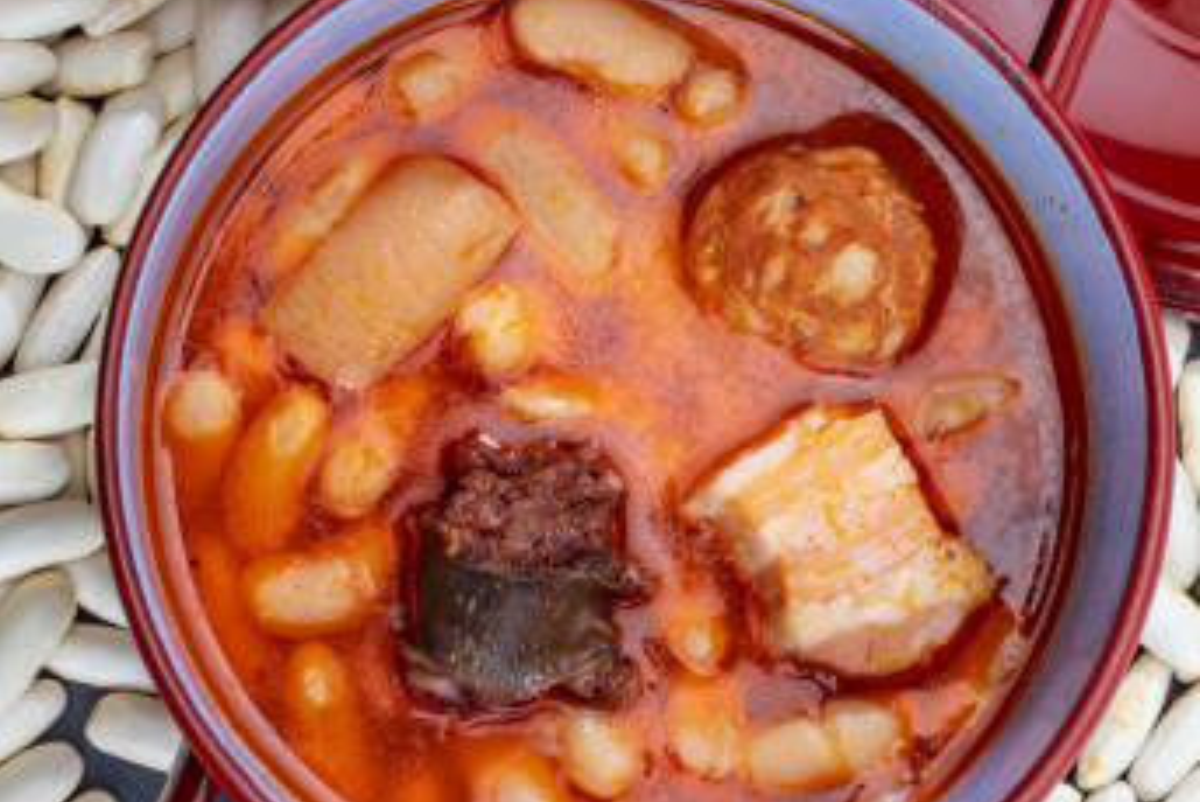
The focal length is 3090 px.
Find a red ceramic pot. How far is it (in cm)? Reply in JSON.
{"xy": [1096, 425], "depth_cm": 37.9}
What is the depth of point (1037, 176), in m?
0.37
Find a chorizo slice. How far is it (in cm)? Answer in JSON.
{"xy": [813, 253], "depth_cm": 36.7}
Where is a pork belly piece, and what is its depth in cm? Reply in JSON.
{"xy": [841, 544], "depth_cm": 37.6}
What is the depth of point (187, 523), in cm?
37.8
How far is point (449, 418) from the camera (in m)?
0.38
